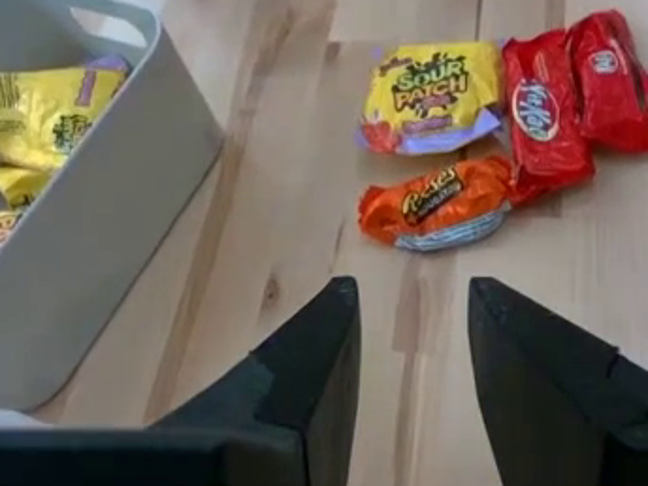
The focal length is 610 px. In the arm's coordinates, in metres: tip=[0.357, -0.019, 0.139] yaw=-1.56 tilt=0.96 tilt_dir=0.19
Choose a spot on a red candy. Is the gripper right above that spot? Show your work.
Red candy: at (552, 161)
Spot straight below the gripper: (485, 455)
Gap right in the image ≈ 0.044 m
Gap up in the image ≈ 0.114 m
Image right, in the arm's axes = (cos(yaw), sin(yaw)) = (cos(-1.56), sin(-1.56)) = (0.011, -1.000)
Image up, in the arm's axes = (-sin(yaw), cos(yaw)) = (1.000, 0.011)
Move = gap right · image right + gap up · image up = 0.044 · (0.011, -1.000) + 0.114 · (1.000, 0.011) = (0.114, -0.043) m
Goal = tip + move = (0.357, -0.019) + (0.114, -0.043) = (0.471, -0.062) m
Length of the move = √(0.114² + (-0.043)²) = 0.122 m
Lined up (within 0.02 m)? 0.122 ≥ 0.02, so no
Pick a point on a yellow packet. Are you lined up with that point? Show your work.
Yellow packet: at (436, 80)
Spot straight below the gripper: (485, 455)
Gap right in the image ≈ -0.002 m
Gap up in the image ≈ 0.171 m
Image right, in the arm's axes = (cos(yaw), sin(yaw)) = (cos(-1.56), sin(-1.56)) = (0.011, -1.000)
Image up, in the arm's axes = (-sin(yaw), cos(yaw)) = (1.000, 0.011)
Move = gap right · image right + gap up · image up = -0.002 · (0.011, -1.000) + 0.171 · (1.000, 0.011) = (0.171, 0.004) m
Goal = tip + move = (0.357, -0.019) + (0.171, 0.004) = (0.528, -0.015) m
Length of the move = √(0.171² + 0.004²) = 0.171 m
Lined up (within 0.02 m)? 0.171 ≥ 0.02, so no
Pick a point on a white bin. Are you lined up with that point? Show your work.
White bin: at (0, 353)
Spot straight below the gripper: (485, 455)
Gap right in the image ≈ -0.189 m
Gap up in the image ≈ 0.040 m
Image right, in the arm's axes = (cos(yaw), sin(yaw)) = (cos(-1.56), sin(-1.56)) = (0.011, -1.000)
Image up, in the arm's axes = (-sin(yaw), cos(yaw)) = (1.000, 0.011)
Move = gap right · image right + gap up · image up = -0.189 · (0.011, -1.000) + 0.040 · (1.000, 0.011) = (0.038, 0.189) m
Goal = tip + move = (0.357, -0.019) + (0.038, 0.189) = (0.395, 0.170) m
Length of the move = √(0.038² + 0.189²) = 0.193 m
Lined up (within 0.02 m)? 0.193 ≥ 0.02, so no
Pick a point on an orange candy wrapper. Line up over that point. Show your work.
Orange candy wrapper: at (426, 215)
Spot straight below the gripper: (485, 455)
Gap right in the image ≈ -0.012 m
Gap up in the image ≈ 0.094 m
Image right, in the arm's axes = (cos(yaw), sin(yaw)) = (cos(-1.56), sin(-1.56)) = (0.011, -1.000)
Image up, in the arm's axes = (-sin(yaw), cos(yaw)) = (1.000, 0.011)
Move = gap right · image right + gap up · image up = -0.012 · (0.011, -1.000) + 0.094 · (1.000, 0.011) = (0.094, 0.013) m
Goal = tip + move = (0.357, -0.019) + (0.094, 0.013) = (0.451, -0.006) m
Length of the move = √(0.094² + 0.013²) = 0.095 m
Already lined up (within 0.02 m)? 0.095 ≥ 0.02, so no
